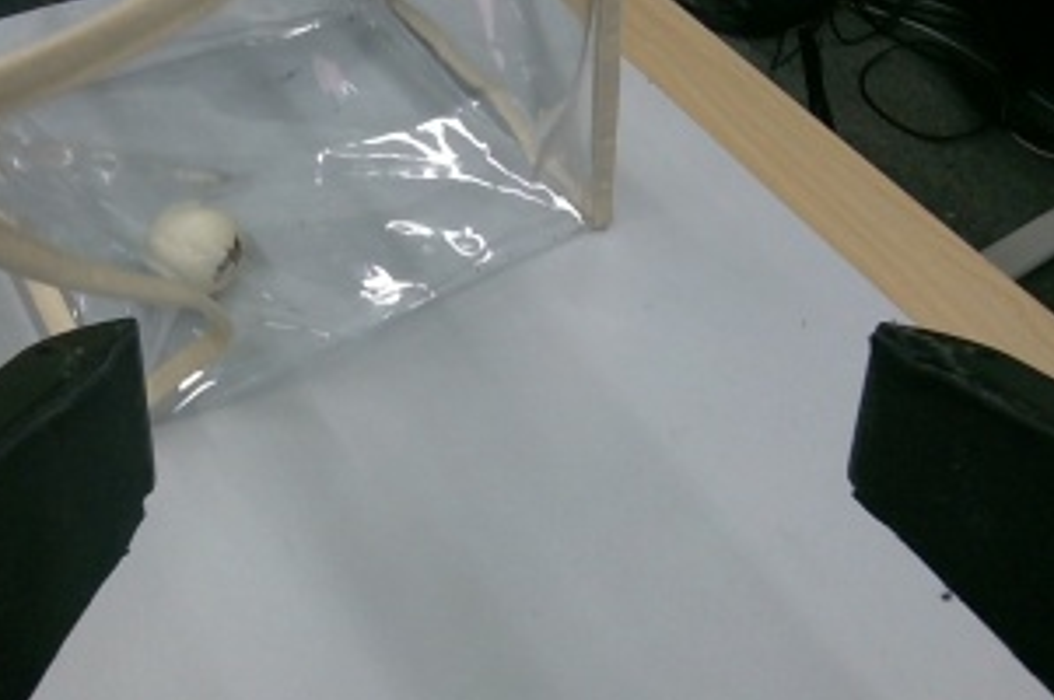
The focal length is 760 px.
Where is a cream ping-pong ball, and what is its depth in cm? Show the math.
Position in the image: (194, 243)
Edges: (150, 226), (239, 260)
Apparent size = √((239 − 150)² + (260 − 226)²) = 95 px
Real size ≈ 4.5 cm
Distance = focal length × real size / apparent size = 760 × 4.5 / 95 = 36.0 cm
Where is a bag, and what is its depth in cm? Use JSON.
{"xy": [264, 141], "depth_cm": 38.4}
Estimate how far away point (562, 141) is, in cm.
39.7
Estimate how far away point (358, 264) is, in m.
0.346
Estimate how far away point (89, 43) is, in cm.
14.5
